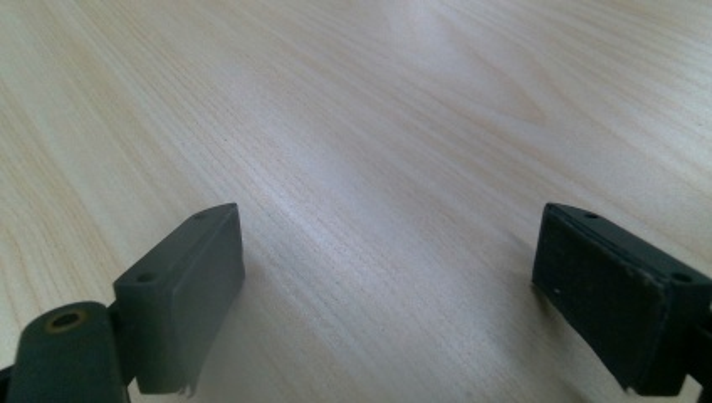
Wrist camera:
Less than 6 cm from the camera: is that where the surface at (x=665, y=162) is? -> No.
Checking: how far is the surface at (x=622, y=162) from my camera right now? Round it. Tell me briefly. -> The depth at the surface at (x=622, y=162) is 12 cm.
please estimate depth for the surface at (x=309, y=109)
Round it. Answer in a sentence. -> The camera sees the surface at (x=309, y=109) at a depth of 13 cm.
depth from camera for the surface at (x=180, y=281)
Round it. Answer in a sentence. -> The photo places the surface at (x=180, y=281) at a depth of 6 cm.
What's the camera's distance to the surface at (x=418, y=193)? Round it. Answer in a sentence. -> The photo places the surface at (x=418, y=193) at a depth of 11 cm.
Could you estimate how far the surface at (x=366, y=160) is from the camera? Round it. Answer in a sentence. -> The distance between the lens and the surface at (x=366, y=160) is 12 cm.
